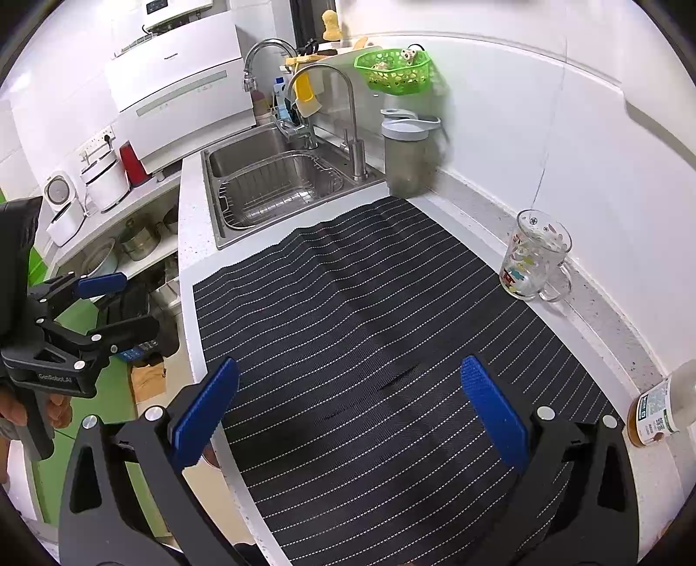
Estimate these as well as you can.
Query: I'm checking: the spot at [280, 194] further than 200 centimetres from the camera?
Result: Nope.
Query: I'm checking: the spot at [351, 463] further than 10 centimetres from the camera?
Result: Yep.
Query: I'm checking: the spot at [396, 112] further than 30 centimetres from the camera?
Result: Yep.
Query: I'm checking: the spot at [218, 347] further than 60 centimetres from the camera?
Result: Nope.
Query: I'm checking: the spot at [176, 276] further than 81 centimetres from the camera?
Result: Yep.
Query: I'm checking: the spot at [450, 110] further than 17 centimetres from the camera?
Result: Yep.
